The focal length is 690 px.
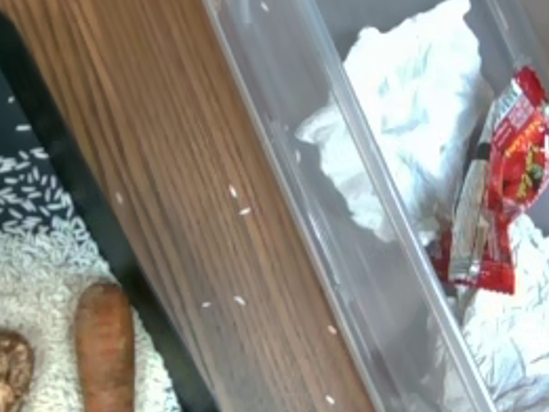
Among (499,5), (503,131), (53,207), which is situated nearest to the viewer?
(53,207)

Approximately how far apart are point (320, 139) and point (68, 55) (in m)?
0.134

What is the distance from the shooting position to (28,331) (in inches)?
12.21

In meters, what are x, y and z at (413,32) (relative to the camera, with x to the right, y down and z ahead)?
(0.077, -0.098, 0.384)

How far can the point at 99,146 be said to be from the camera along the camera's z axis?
1.098ft

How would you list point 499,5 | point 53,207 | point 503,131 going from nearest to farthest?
point 53,207, point 503,131, point 499,5

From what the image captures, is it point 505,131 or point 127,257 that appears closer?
point 127,257

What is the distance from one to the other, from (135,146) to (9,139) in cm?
6.1

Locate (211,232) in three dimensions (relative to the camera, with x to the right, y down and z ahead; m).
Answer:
(-0.033, 0.013, 0.350)

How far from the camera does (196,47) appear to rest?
35.7 cm

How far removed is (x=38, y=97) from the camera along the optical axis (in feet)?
1.044

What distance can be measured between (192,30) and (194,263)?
123mm

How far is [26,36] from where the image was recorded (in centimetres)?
32.7

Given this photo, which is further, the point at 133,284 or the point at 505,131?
the point at 505,131

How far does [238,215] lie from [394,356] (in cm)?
10.6

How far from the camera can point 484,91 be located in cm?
39.3

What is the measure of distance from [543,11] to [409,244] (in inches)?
8.05

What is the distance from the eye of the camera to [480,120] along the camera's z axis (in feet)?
1.262

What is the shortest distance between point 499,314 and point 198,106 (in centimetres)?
19.5

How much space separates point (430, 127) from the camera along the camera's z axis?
364 mm

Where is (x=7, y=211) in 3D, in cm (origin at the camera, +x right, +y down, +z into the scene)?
(-12.5, 0.2, 31.3)

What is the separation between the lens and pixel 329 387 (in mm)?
363
